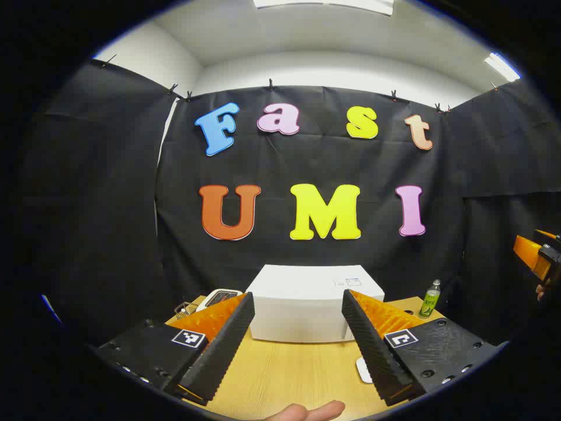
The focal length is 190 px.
Measured point to point, the spot at x=444, y=162 and the white microwave near x=303, y=313 are one hundred fifteen centimetres apart.
The z-distance from the camera to the spot at x=179, y=147 is eighty-seven centimetres.
Looking at the white microwave near x=303, y=313 and the spot at x=374, y=179, the camera sits closer to the white microwave near x=303, y=313.
Comparing the spot at x=423, y=179 and the green bottle near x=430, y=299, the more distant object is the spot at x=423, y=179.
The straight-line distance between the spot at x=387, y=168 and the spot at x=382, y=173 is four centimetres.
